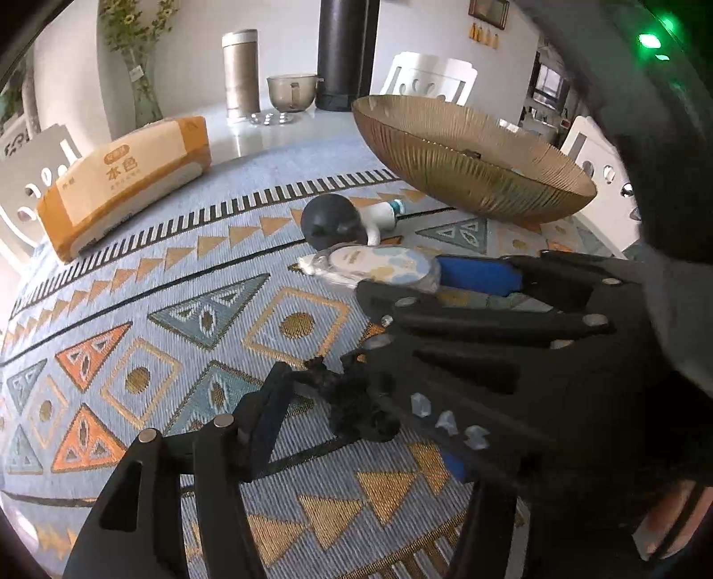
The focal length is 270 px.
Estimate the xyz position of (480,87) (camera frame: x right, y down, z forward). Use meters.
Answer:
(0.618, -1.021, 0.936)

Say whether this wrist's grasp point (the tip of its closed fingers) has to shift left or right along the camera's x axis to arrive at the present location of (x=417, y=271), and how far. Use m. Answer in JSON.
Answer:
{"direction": "right", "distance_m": 0.031}

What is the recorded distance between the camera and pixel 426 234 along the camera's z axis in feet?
0.663

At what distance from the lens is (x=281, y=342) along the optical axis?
0.447 ft

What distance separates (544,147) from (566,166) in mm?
49

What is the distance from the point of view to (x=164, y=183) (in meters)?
0.209

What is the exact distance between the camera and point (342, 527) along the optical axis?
0.269ft

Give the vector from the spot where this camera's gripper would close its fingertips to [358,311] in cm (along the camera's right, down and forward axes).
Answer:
(0.3, -2.7, 2.2)

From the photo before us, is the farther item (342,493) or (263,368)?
(263,368)

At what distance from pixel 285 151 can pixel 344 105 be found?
265 mm

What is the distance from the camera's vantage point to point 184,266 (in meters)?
0.166

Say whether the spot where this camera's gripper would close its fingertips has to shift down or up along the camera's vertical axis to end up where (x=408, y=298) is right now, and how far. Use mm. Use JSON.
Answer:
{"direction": "up", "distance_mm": 34}

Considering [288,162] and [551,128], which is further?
[551,128]

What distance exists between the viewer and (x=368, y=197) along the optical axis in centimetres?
23.1

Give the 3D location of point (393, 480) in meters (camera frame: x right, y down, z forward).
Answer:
(0.017, 0.077, 0.096)

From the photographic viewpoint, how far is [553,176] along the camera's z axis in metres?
0.243

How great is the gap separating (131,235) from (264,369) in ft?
0.636

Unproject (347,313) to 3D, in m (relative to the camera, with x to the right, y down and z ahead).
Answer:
(-0.003, 0.009, 0.151)

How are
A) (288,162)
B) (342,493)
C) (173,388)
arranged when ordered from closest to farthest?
1. (342,493)
2. (173,388)
3. (288,162)

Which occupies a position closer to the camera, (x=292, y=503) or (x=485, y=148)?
(x=292, y=503)

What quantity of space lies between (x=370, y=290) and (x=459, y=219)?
0.494ft

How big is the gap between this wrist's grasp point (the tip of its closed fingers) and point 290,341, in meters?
0.035

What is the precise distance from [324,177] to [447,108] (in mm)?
223

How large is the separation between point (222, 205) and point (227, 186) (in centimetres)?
3.7

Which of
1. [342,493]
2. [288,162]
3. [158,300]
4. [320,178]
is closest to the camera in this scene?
[342,493]

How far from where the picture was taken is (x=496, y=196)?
6.28 inches

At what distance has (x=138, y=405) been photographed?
4.03 inches
